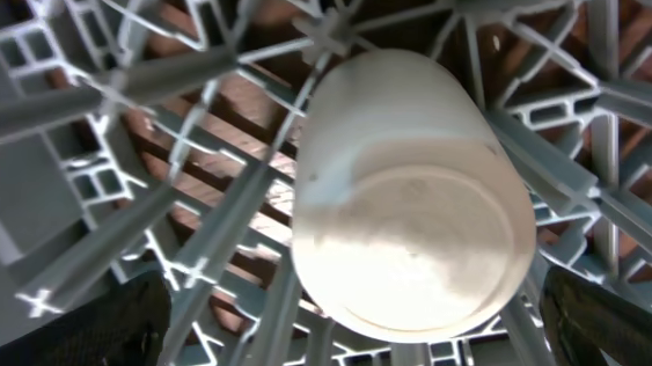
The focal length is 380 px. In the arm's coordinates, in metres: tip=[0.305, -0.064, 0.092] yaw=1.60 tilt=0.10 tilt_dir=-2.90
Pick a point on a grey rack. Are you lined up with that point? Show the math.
Grey rack: pixel (86, 96)
Spot straight below the gripper: (346, 301)
Error right in the picture: about -0.066 m
Error up in the picture: about 0.049 m
Picture right, in the arm's axes = (cos(yaw), sin(yaw)) = (cos(1.60), sin(1.60)) = (-0.029, 1.000)
Picture up, in the arm's axes = (-sin(yaw), cos(yaw)) = (-1.000, -0.029)
Move = error right * picture right + error up * picture up = -0.066 * (-0.029, 1.000) + 0.049 * (-1.000, -0.029) = (-0.047, -0.067) m
New position = tip + move = (0.305, -0.064) + (-0.047, -0.067) = (0.258, -0.131) m
Length of the move = sqrt((-0.047)^2 + (-0.067)^2) = 0.082 m
Lined up (within 0.02 m)? 0.082 >= 0.02, so no
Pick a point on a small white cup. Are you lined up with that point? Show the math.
Small white cup: pixel (409, 190)
Spot straight below the gripper: (346, 301)
Error right in the picture: about 0.013 m
Error up in the picture: about 0.033 m
Picture right, in the arm's axes = (cos(yaw), sin(yaw)) = (cos(1.60), sin(1.60)) = (-0.029, 1.000)
Picture up, in the arm's axes = (-sin(yaw), cos(yaw)) = (-1.000, -0.029)
Move = error right * picture right + error up * picture up = 0.013 * (-0.029, 1.000) + 0.033 * (-1.000, -0.029) = (-0.033, 0.012) m
New position = tip + move = (0.305, -0.064) + (-0.033, 0.012) = (0.272, -0.052) m
Length of the move = sqrt((-0.033)^2 + 0.012^2) = 0.035 m
Lined up (within 0.02 m)? 0.035 >= 0.02, so no
